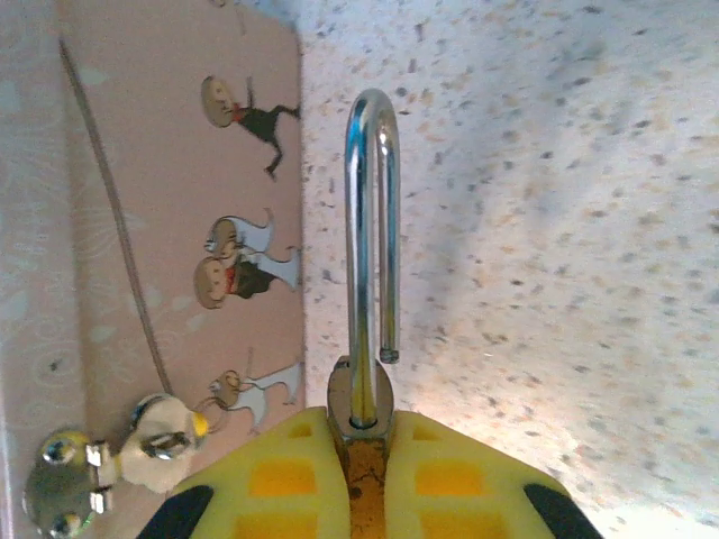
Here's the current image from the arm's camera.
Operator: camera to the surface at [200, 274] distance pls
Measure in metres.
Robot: 0.115 metres
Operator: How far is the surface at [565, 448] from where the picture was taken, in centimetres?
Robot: 10.4 centimetres
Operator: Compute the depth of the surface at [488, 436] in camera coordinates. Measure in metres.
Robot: 0.115 metres
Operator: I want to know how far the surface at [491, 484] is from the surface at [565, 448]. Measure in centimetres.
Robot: 5.2 centimetres
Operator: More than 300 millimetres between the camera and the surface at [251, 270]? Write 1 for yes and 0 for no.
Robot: 0
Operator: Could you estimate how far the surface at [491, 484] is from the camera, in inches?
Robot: 2.5 inches
